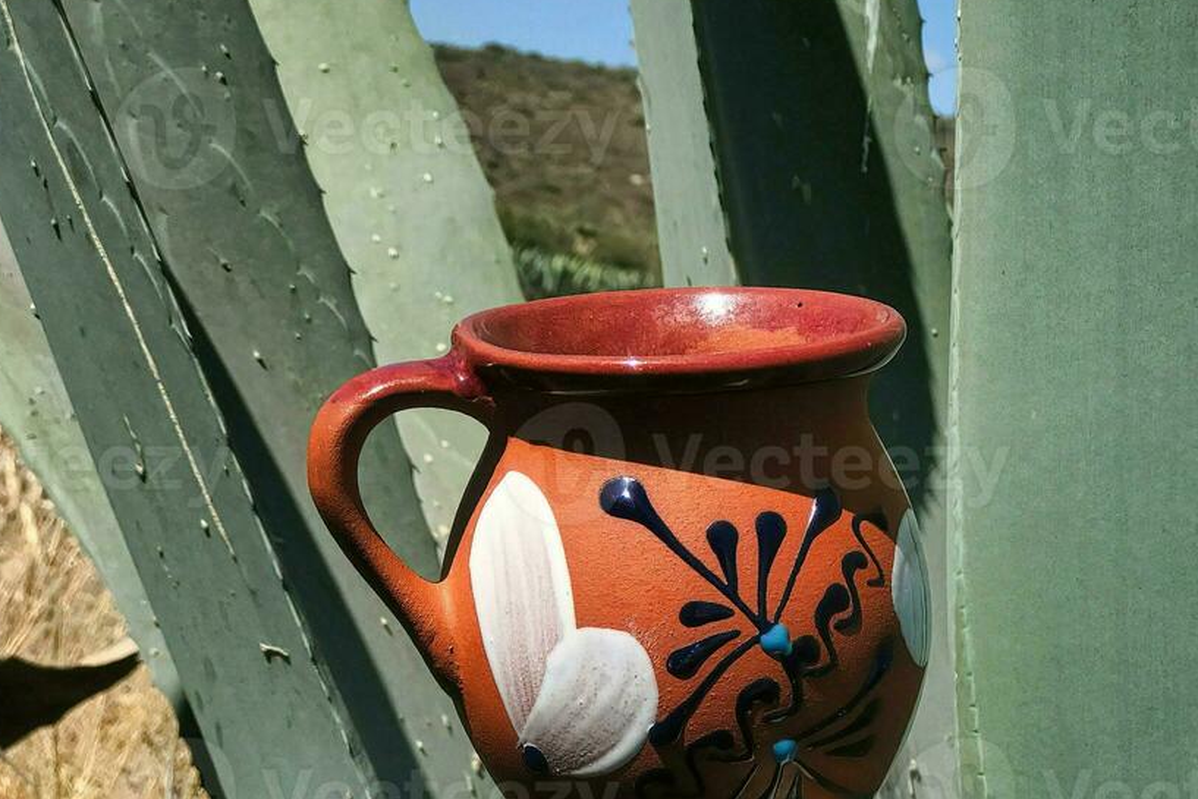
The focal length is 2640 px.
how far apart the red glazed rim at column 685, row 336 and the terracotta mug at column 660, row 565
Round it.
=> Around 7 cm
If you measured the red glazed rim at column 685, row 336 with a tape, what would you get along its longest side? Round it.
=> Around 9 cm
